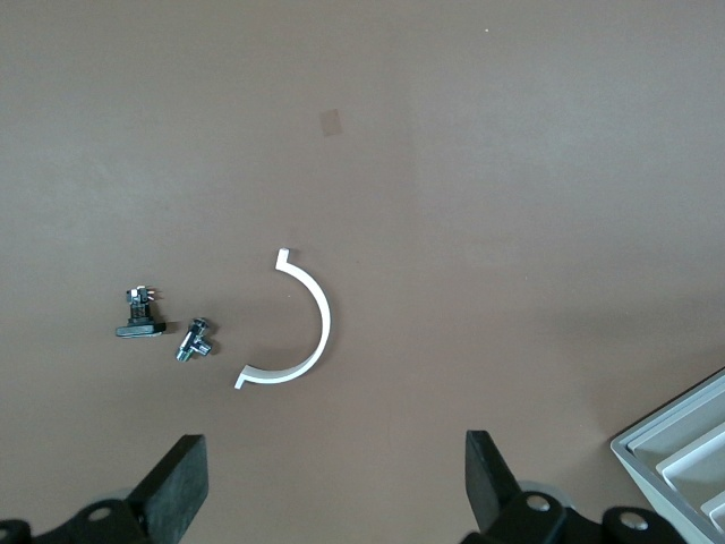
**Question:** In this picture, how far from the camera is the point at (x=654, y=39)? Report lengths in centimetres.
**Answer:** 51.3 centimetres.

**Question:** what is distance of the point at (x=299, y=53) to the camera
Report lengths in centimetres.
**Answer:** 52.5 centimetres.

**Question:** What depth would a depth sensor at the camera report for the point at (x=224, y=142)? Report lengths in centimetres.
**Answer:** 54.4 centimetres.

**Question:** From where this photo was taken, how far away is the point at (x=598, y=316)? Report lengths in centimetres.
**Answer:** 56.6 centimetres.

**Question:** From the camera, how far is the point at (x=364, y=333)? Report lengths in centimetres.
**Answer:** 57.7 centimetres.

**Question:** Between the point at (x=299, y=53) and the point at (x=598, y=316), how far is it? Report lengths in centimetres.
**Answer:** 50.0 centimetres.

**Question:** Guess how far the point at (x=212, y=397) is from the lens. Report lengths in centimetres.
**Answer:** 59.6 centimetres.

**Question:** Can you tell how far the point at (x=442, y=244) is from the camera? Report lengths in centimetres.
**Answer:** 55.7 centimetres.

